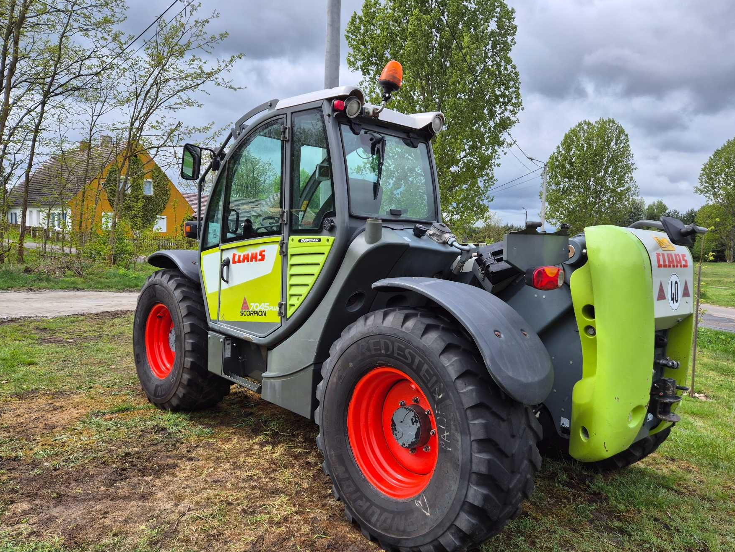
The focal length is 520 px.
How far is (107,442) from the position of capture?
11.7 feet

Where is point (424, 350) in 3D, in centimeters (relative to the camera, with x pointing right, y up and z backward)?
(25, -32, -226)

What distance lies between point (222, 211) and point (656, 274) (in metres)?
2.96

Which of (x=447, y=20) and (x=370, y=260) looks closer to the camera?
(x=370, y=260)

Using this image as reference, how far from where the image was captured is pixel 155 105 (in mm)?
13919

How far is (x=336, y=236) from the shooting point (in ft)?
9.60

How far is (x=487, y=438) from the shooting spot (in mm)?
2045

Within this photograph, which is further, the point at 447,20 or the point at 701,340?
the point at 447,20

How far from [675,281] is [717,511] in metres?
1.43

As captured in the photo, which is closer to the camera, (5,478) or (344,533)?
(344,533)

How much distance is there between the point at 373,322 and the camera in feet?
8.32

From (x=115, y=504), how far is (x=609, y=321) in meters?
2.61

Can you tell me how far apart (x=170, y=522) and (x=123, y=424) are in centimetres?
158

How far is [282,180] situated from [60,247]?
12.5m

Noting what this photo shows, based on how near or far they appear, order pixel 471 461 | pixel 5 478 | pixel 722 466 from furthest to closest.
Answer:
pixel 722 466
pixel 5 478
pixel 471 461

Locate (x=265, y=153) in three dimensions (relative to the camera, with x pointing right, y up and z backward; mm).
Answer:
(-696, 839, -3614)

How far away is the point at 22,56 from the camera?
12.0 m

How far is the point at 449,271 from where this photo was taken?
3172mm

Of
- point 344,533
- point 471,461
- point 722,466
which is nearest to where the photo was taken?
point 471,461

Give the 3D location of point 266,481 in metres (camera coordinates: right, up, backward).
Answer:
(-0.58, -1.20, -3.05)

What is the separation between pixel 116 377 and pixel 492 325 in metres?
4.31

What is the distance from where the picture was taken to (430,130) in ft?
11.9

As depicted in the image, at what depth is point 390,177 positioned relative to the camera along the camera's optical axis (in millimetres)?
3348
